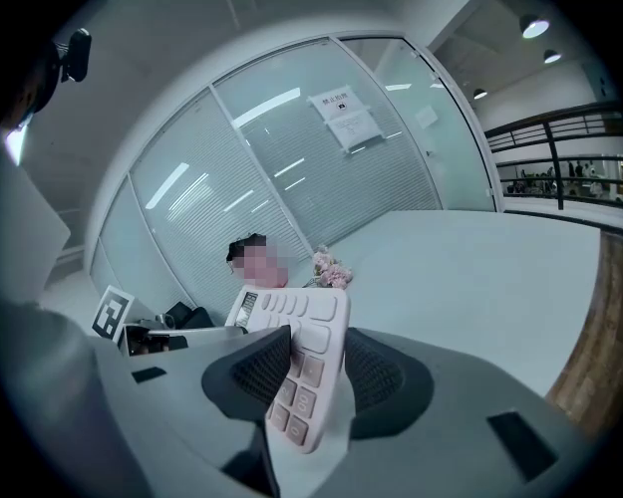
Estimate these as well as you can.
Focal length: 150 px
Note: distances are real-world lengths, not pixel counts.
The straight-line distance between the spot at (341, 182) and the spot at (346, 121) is 450 millimetres.
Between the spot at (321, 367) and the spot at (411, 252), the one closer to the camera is the spot at (321, 367).
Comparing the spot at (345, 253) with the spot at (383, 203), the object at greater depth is the spot at (383, 203).
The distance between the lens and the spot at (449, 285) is 224 millimetres.
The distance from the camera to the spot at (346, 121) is 838 millimetres.
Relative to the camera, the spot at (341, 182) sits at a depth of 941 millimetres.
